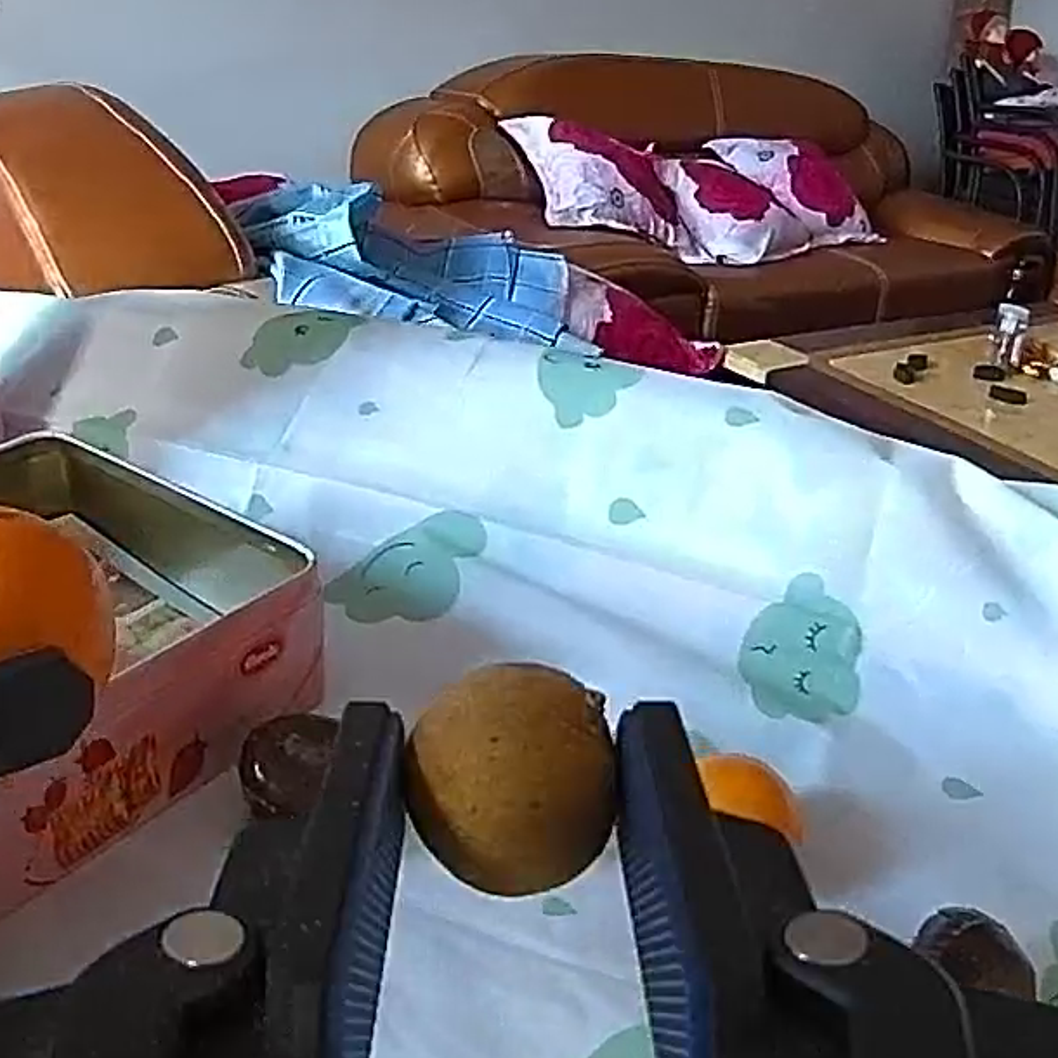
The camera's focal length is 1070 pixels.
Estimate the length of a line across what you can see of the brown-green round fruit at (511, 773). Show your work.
Physical size ≈ 2.7 cm
Edge pixels: (511, 663), (511, 897)
Apparent size = 897 - 663 = 234 px
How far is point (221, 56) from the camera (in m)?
2.497
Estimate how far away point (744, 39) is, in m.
3.422
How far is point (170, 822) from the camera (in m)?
0.270
